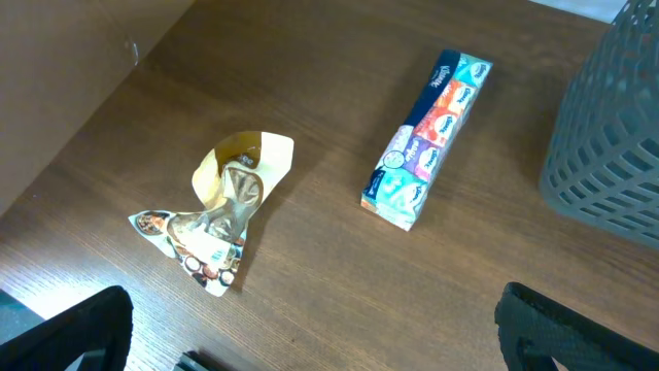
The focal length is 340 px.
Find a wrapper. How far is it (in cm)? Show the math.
Location: (200, 237)
Opposite edges: (173, 258), (277, 135)
Span in pixels = √((277 − 173)² + (258 − 135)²) = 161 px
Physical span ≈ 20.0 cm
Distance from the camera = focal length × physical span / span in pixels = 340 × 20.0 / 161 = 42.2 cm
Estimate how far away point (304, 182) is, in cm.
47.5
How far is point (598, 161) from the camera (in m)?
0.321
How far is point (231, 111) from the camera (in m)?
0.527
